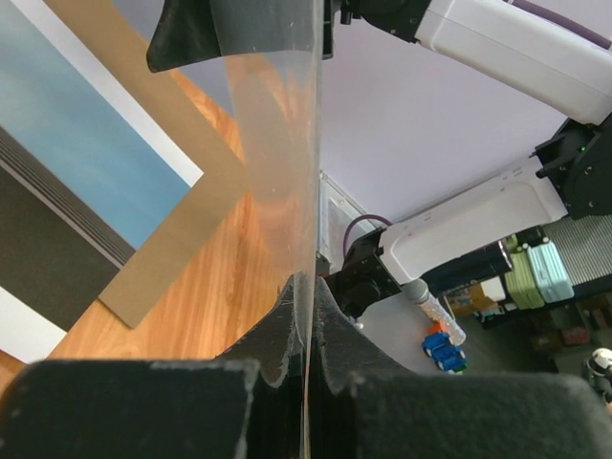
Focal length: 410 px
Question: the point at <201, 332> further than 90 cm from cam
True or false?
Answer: False

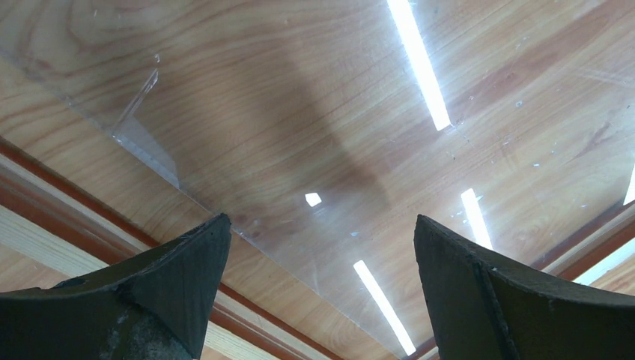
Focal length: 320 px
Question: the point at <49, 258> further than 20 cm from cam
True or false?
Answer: False

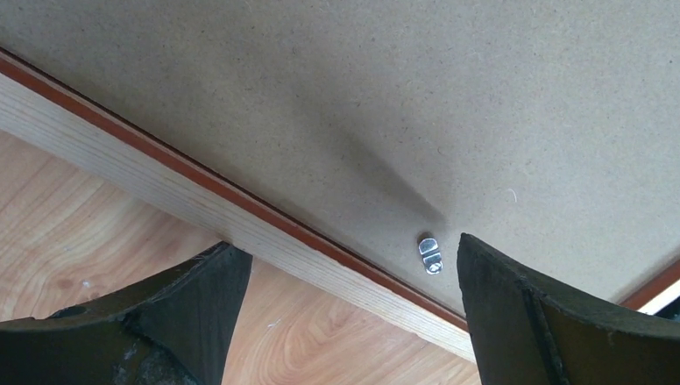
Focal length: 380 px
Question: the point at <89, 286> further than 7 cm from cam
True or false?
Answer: True

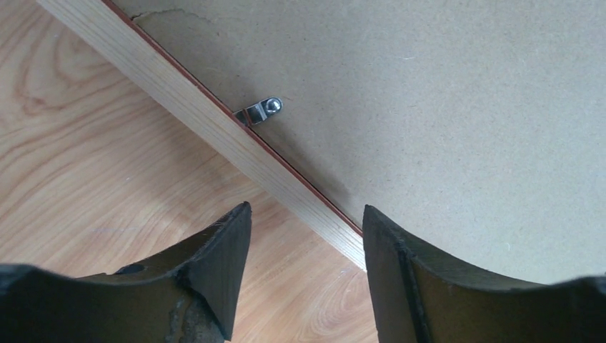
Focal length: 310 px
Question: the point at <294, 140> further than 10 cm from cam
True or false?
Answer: True

